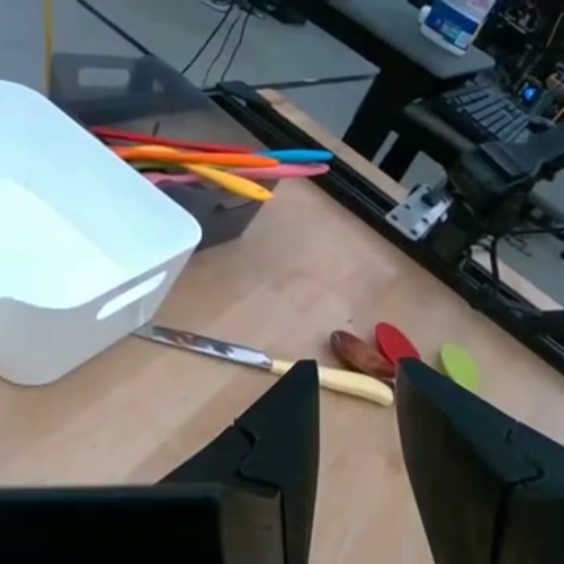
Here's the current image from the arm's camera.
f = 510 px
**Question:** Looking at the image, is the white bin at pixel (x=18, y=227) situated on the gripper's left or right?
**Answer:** Should be left.

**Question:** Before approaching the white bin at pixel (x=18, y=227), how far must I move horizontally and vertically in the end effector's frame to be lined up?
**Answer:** Move the gripper 22.6 cm to the left and 3.1 cm down.

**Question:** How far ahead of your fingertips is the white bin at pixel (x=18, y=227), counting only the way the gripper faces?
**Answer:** 27.1 cm.

